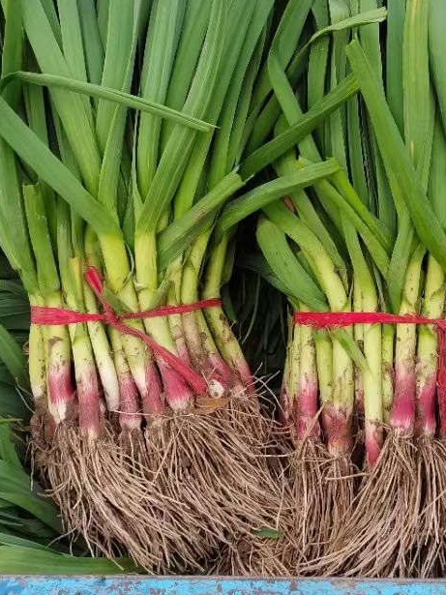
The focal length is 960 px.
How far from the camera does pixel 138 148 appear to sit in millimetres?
849

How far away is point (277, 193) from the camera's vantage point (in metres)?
0.84

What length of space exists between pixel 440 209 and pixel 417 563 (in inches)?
12.0

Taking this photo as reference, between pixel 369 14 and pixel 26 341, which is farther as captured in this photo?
pixel 26 341

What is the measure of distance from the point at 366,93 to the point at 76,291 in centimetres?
31

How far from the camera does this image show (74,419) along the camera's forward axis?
87 centimetres

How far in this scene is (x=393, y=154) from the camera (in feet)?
2.62

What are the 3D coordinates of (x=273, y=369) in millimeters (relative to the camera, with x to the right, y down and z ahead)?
(54, 74, 1031)

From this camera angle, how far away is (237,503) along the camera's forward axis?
868 millimetres

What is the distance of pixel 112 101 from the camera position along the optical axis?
32.1 inches

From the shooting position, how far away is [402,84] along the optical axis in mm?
824

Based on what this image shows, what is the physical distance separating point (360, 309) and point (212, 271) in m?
0.15

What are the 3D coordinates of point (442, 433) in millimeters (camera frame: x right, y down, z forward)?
(195, 120, 855)

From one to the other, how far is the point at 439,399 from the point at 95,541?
322 mm

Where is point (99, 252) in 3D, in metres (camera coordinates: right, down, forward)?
(-0.11, -0.04, 0.89)

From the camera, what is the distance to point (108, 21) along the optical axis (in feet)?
2.79

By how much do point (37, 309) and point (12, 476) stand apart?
0.14 m

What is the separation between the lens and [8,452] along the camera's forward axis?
887 mm

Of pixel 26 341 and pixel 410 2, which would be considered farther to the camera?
pixel 26 341

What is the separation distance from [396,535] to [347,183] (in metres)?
0.30
